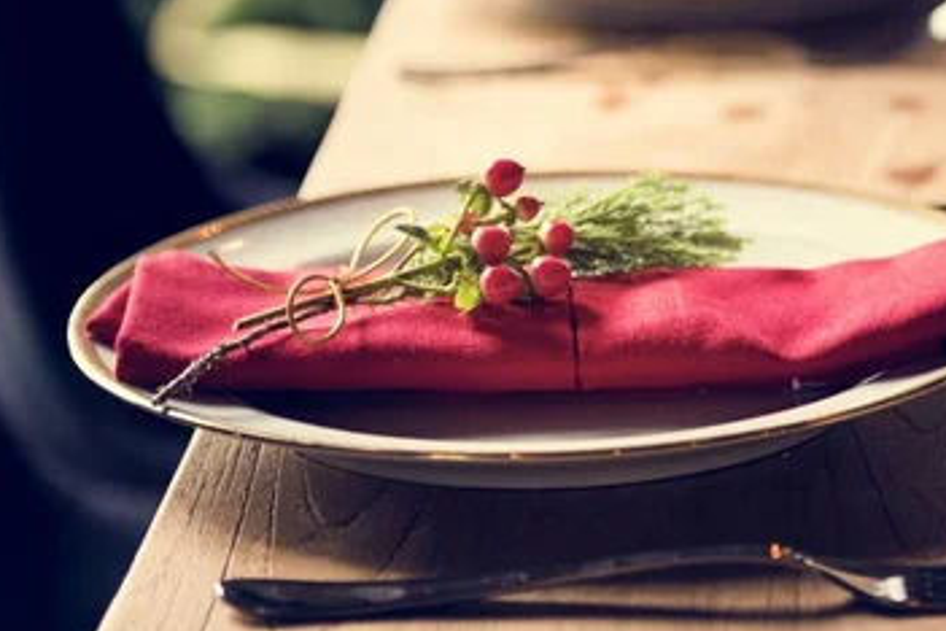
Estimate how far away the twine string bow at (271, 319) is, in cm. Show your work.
Edge pixels: (157, 408), (413, 222)
True span: about 11.8 cm
Span in the image = sqrt((413 - 157)^2 + (408 - 222)^2) = 316 px
Focal length: about 2220 px
Depth = focal length * true span / span in the image = 2220 * 11.8 / 316 = 82.9 cm
